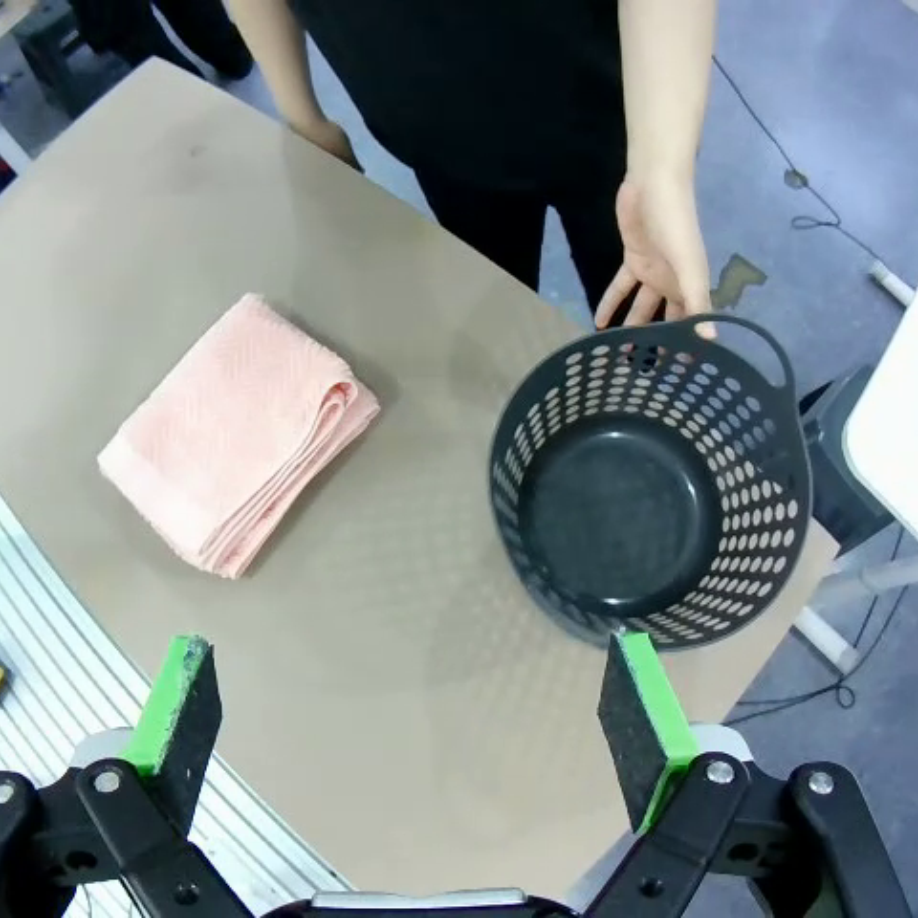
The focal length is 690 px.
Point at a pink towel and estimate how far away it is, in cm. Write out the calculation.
Position in the image: (261, 406)
Edges: (157, 528), (314, 343)
Size in the image = sqrt((314 - 157)**2 + (528 - 343)**2) = 243 px
Real size ~ 24.6 cm
Depth = focal length * real size / size in the image = 690 * 24.6 / 243 = 69.9 cm
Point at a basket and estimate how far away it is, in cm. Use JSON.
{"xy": [653, 479], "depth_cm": 66.9}
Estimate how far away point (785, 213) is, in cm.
169.6
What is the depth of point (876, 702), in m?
1.337
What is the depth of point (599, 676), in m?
0.639
